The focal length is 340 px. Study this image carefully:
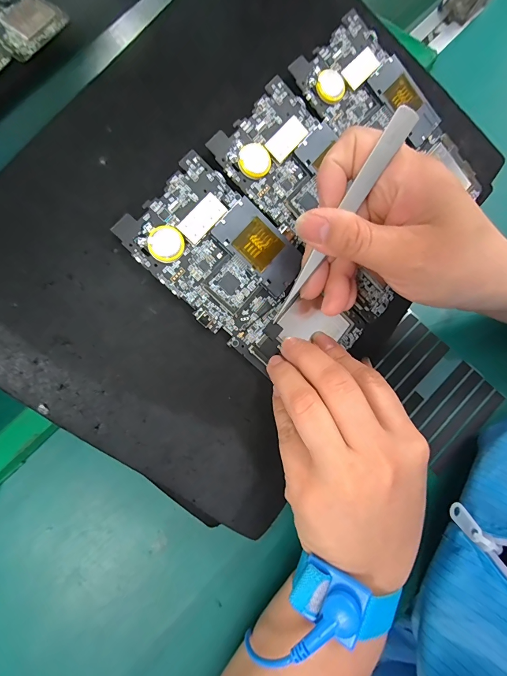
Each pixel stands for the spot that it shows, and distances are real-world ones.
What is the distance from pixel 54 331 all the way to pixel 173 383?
0.234 feet

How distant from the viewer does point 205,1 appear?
20.9 cm

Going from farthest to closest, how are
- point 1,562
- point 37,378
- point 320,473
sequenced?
point 1,562 > point 37,378 > point 320,473

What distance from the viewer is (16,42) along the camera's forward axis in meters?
0.323

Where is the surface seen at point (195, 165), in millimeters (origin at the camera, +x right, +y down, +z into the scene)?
(-34, -102, 199)

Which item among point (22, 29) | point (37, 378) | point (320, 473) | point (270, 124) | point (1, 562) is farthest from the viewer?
point (1, 562)

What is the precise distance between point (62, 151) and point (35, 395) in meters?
0.137

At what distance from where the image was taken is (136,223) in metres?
0.191

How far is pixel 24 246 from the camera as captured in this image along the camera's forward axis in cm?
18.2

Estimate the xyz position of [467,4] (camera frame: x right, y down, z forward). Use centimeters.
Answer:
(22.7, -35.5, 35.7)

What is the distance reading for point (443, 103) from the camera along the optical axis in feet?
0.826

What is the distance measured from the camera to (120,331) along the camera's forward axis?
19.1 cm

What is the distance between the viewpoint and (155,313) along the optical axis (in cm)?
20.0

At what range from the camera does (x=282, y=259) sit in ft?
0.693

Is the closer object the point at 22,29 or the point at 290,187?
the point at 290,187

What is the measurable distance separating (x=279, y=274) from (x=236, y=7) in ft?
0.563

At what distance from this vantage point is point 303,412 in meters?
0.165

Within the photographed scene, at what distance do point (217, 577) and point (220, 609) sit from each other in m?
0.022

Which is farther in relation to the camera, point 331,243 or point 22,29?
point 22,29

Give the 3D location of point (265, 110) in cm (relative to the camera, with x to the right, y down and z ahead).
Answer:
(0.8, -14.2, 21.0)

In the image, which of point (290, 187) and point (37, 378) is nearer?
point (37, 378)

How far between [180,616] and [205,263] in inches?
10.16

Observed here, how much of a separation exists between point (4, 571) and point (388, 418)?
714 millimetres
